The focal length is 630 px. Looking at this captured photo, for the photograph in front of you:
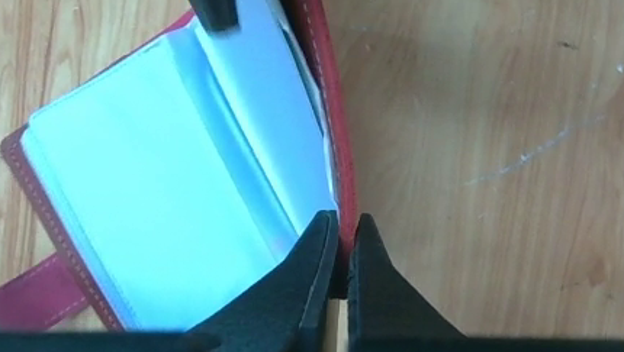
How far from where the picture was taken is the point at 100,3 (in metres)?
0.217

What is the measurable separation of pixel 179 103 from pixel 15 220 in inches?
3.44

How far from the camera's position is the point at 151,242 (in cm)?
20.8

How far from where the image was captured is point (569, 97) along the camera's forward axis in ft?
0.608

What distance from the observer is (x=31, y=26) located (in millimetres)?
224

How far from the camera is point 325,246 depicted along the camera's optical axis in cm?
12.1

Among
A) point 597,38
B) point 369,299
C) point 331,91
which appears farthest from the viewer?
point 597,38

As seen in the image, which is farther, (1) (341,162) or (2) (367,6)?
(2) (367,6)

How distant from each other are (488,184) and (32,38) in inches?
6.44

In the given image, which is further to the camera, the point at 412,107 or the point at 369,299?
the point at 412,107

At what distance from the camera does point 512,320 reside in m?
0.198

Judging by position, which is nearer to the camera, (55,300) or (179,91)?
(179,91)

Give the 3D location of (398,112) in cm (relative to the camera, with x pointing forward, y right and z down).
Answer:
(19.8, 2.8, -2.1)

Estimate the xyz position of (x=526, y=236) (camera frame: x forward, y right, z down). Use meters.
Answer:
(0.193, 0.068, 0.019)

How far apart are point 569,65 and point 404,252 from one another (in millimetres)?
79

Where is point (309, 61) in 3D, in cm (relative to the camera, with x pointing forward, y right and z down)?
(14.3, 0.0, -2.6)

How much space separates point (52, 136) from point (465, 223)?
13.2 cm

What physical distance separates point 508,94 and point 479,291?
6.4 cm

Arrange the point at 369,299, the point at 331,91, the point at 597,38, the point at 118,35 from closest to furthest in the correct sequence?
1. the point at 369,299
2. the point at 331,91
3. the point at 597,38
4. the point at 118,35

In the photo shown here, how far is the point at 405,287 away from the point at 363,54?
0.377ft

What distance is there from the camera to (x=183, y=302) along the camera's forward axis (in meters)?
0.211

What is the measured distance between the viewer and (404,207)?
201 millimetres

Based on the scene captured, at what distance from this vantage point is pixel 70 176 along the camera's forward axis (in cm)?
20.7
